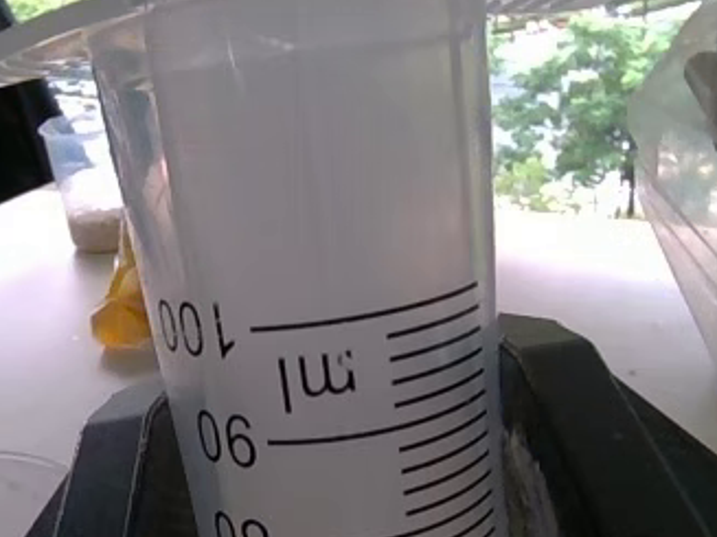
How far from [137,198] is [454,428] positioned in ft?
0.12

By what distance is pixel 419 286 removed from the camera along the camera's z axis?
74mm

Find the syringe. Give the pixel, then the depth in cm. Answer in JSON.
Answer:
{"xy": [325, 439], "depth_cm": 7.4}

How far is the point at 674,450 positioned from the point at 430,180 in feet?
0.09

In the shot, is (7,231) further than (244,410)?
Yes

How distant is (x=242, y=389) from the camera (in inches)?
2.91

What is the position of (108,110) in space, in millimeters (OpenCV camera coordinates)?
(-22, -14, 76)

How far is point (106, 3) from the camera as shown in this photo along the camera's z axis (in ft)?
0.23

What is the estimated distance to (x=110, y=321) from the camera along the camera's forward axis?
0.51 metres

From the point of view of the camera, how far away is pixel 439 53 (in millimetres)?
73

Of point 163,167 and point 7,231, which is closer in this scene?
point 163,167

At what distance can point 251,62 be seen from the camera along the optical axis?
0.226 ft

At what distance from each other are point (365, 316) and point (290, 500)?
0.060 feet

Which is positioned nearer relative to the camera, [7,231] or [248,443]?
[248,443]

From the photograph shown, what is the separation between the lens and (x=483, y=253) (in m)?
0.08

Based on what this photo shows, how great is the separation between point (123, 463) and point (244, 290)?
0.065 ft

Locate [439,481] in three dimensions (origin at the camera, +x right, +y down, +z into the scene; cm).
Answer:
(0.7, 1.9, 7.8)

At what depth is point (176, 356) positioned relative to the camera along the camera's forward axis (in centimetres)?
7.7
